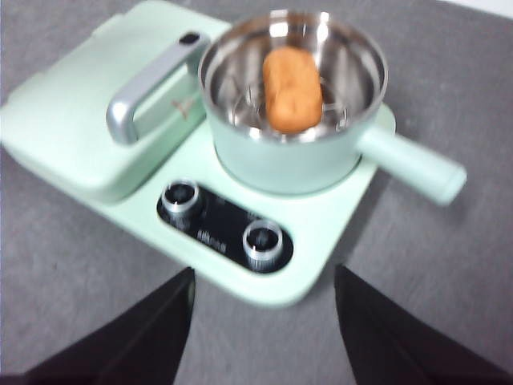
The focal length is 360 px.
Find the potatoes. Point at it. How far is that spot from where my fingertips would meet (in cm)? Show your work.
Where the fingertips would meet: at (266, 278), depth ≈ 12.3 cm
Potatoes: at (292, 87), depth ≈ 29.7 cm
Forward = object depth − fingertip depth = 29.7 − 12.3 = 17.4 cm
Right of the fingertips ≈ 2.4 cm
Down from the fingertips ≈ -11.5 cm
Total distance = √(forward² + right² + down²) = √(17.4² + 2.4² + (-11.5)²) = 21.0 cm
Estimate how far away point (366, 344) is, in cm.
9.1
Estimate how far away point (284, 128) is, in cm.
30.4
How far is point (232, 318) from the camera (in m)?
0.335
